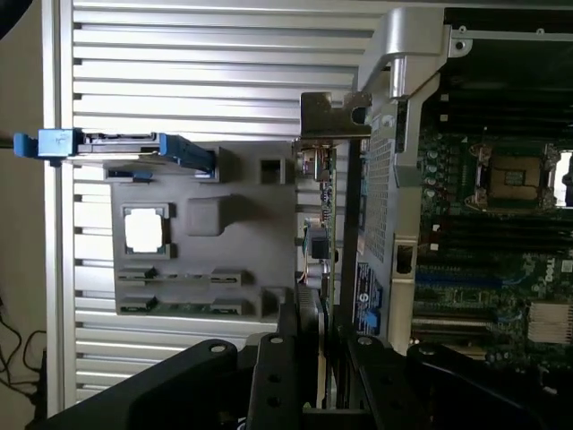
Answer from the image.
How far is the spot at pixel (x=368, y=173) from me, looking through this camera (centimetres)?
35.3
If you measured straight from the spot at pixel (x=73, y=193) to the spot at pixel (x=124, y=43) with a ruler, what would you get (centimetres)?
18.9
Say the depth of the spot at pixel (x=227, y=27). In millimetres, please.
403
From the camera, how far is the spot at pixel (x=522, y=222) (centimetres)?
38.1
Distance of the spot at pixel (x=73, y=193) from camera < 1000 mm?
Yep.
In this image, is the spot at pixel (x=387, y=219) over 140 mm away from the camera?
Yep.
